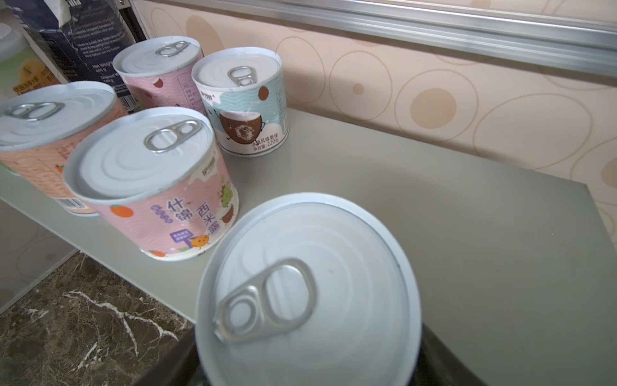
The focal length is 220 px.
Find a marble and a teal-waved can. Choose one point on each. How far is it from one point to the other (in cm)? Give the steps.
Marble: pixel (86, 331), depth ≈ 42.4 cm
Teal-waved can: pixel (236, 75), depth ≈ 17.4 cm
Difference in the image plane ≈ 51.4 cm
Depth difference = 42.4 - 17.4 = 25.0 cm
Straight-line distance = √(difference in the image plane² + depth difference²) = √(51.4² + 25.0²) = 57.2 cm
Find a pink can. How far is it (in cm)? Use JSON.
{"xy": [146, 170], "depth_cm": 11.1}
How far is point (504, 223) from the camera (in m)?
0.159
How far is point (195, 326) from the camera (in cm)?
6.8
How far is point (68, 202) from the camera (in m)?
0.154
